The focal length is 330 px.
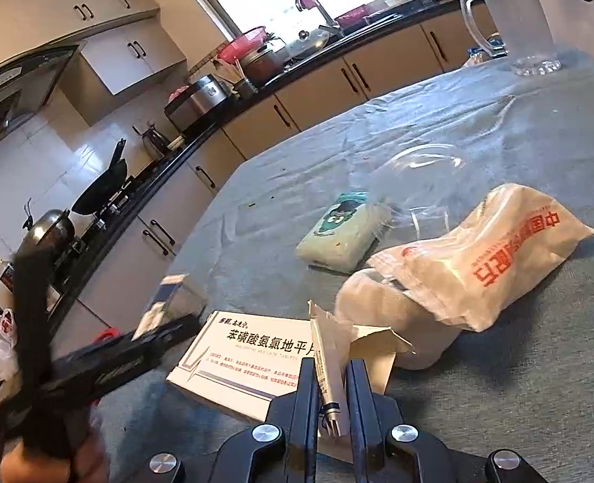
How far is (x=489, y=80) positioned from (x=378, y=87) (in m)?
1.08

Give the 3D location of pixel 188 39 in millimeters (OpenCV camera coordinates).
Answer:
(-750, -1380, 1861)

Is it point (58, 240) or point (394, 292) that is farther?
point (58, 240)

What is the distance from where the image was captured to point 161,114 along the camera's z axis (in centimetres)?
204.2

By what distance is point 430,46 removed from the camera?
1.16 metres

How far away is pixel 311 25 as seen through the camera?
1.72m

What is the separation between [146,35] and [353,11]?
1265 mm

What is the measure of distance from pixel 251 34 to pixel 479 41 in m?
1.66

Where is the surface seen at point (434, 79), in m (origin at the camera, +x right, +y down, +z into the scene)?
(0.227, -0.285, 0.486)

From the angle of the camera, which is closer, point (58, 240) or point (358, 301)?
point (358, 301)

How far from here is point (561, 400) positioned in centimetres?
9.6

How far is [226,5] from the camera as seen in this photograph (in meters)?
1.75

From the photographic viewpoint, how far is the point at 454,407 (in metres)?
0.13

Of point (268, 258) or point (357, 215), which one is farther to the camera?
point (268, 258)

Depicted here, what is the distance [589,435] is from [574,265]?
9.6 centimetres

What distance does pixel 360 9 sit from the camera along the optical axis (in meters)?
1.53

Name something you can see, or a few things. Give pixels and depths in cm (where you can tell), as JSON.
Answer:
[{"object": "glass jug", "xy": [523, 21]}, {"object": "flat white medicine box", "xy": [247, 357], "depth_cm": 15.0}, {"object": "white printed bag", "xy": [485, 265], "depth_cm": 12.1}]

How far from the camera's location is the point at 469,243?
0.437 ft
